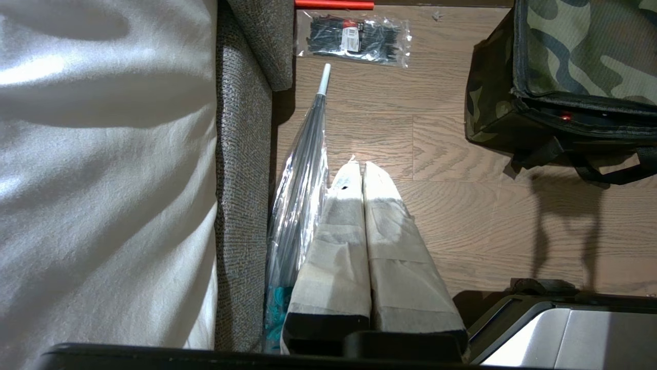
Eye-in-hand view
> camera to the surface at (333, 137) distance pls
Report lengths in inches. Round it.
~26 in
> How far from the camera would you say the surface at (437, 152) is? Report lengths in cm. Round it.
~65 cm
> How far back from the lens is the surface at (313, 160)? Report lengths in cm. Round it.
~63 cm
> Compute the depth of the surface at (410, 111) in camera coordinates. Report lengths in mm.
~662 mm
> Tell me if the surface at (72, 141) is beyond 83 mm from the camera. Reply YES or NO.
YES
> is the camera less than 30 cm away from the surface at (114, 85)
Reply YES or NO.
YES
